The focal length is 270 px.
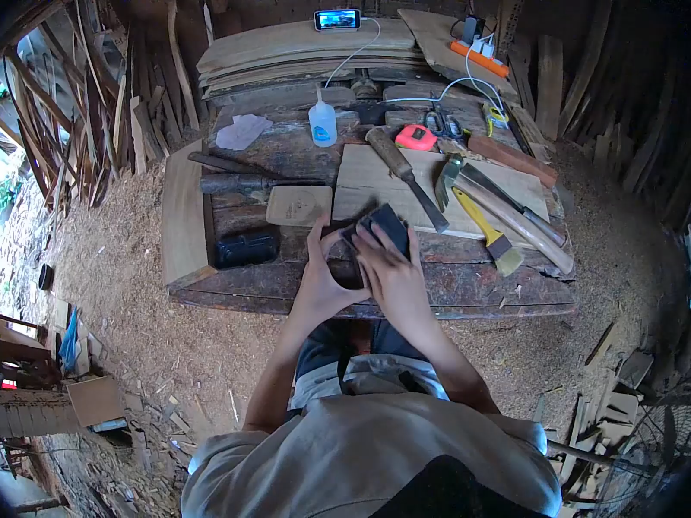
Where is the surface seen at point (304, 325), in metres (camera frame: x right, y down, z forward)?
(-0.056, 0.092, 0.352)

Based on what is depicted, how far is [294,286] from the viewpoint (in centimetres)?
40.3

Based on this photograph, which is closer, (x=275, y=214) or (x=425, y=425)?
(x=425, y=425)

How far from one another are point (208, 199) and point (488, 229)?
506mm

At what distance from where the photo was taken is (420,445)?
0.222 metres

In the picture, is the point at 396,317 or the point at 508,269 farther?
the point at 508,269

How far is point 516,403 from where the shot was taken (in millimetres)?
1067

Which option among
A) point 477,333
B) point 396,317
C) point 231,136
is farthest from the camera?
point 477,333

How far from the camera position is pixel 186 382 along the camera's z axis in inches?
44.41

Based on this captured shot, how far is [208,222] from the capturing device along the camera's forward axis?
0.416 metres

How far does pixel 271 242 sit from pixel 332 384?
0.319 m

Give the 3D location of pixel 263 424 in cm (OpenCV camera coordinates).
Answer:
(-12.8, 26.2, 34.4)

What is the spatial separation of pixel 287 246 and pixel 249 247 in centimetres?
6.3

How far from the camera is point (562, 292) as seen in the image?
0.386m

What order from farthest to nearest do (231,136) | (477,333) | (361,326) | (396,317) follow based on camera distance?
(477,333) → (361,326) → (231,136) → (396,317)

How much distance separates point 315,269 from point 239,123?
0.382 m

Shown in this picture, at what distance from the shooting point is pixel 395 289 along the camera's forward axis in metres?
0.320

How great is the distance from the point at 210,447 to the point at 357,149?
1.776ft

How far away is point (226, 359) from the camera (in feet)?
3.881

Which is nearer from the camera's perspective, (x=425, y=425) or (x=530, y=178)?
(x=425, y=425)

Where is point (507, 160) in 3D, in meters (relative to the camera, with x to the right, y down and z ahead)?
(0.345, -0.210, 0.456)

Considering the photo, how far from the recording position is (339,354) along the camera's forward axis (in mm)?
584

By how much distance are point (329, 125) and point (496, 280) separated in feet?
1.325
